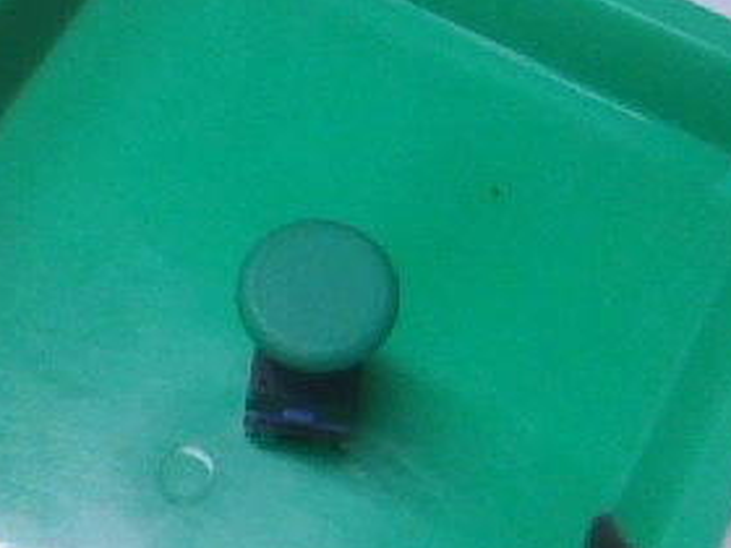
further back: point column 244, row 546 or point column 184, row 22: Point column 184, row 22
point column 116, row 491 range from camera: 346 mm
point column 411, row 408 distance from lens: 365 mm
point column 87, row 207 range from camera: 379 mm
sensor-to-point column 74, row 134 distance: 389 mm
